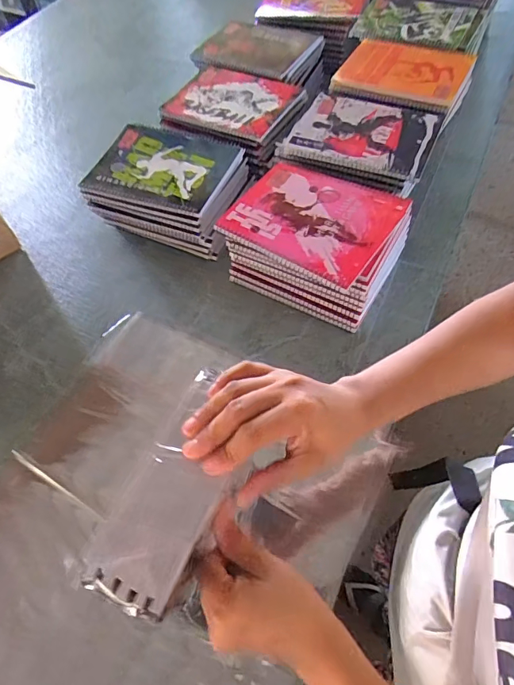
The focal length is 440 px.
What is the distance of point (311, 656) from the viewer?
0.954ft

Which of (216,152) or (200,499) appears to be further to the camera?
(216,152)

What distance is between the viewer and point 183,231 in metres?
0.620

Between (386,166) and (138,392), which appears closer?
(138,392)

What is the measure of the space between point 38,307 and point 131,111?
0.480 metres

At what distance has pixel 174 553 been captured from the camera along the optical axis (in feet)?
0.891

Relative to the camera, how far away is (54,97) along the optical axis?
984 mm

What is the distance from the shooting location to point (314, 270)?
51.8 centimetres

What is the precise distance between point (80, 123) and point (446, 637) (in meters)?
1.016

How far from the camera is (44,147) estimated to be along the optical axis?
884 millimetres

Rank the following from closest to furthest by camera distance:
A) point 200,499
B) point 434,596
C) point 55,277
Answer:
point 200,499
point 434,596
point 55,277

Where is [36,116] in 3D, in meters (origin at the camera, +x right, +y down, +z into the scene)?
(-0.473, -0.483, 0.948)

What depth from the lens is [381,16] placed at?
855mm

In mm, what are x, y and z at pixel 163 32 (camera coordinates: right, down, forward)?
(-229, -763, 1088)

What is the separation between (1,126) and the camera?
3.018 feet

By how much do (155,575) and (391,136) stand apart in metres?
0.636

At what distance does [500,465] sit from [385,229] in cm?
34.1

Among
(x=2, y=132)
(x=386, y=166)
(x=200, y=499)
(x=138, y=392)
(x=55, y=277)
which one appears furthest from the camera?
(x=2, y=132)

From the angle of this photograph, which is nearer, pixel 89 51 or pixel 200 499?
pixel 200 499

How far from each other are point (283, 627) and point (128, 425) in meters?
0.317

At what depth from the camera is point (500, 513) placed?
0.268 m

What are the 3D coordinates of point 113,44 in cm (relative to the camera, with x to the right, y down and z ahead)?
(-34.5, -71.7, 106.5)
